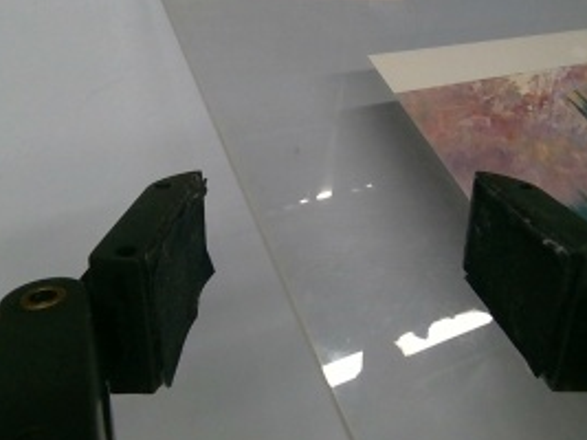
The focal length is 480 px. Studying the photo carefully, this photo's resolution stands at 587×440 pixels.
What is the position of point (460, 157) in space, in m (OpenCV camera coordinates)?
(0.056, -0.021, 0.157)

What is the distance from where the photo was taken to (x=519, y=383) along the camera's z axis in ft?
0.56

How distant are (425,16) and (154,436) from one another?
0.23 m

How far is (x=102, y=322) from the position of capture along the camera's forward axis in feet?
0.24

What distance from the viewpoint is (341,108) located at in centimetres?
20.2

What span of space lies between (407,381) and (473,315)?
0.04 m

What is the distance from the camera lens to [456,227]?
0.629ft

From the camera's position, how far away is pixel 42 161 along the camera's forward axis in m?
0.16

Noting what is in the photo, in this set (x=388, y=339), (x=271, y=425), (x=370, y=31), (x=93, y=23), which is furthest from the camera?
(x=370, y=31)

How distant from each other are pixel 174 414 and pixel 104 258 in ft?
0.28

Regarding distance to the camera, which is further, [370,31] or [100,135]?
[370,31]

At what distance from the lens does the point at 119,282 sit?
0.07 metres

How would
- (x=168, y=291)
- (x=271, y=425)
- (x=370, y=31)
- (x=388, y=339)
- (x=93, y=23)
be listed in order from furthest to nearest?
(x=370, y=31) → (x=93, y=23) → (x=388, y=339) → (x=271, y=425) → (x=168, y=291)

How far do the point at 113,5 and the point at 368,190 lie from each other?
0.13 meters

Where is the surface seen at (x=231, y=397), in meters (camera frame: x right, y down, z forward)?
(-0.018, 0.053, 0.145)

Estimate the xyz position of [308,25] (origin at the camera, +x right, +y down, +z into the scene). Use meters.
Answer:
(0.007, -0.091, 0.219)

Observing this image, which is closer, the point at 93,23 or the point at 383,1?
the point at 93,23

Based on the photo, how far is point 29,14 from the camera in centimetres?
18.3

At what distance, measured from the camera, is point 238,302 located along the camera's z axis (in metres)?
0.16

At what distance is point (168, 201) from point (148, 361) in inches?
1.13

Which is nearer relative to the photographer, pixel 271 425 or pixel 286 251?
pixel 271 425

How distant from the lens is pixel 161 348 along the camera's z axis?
0.250 feet

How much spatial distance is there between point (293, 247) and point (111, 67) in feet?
0.32
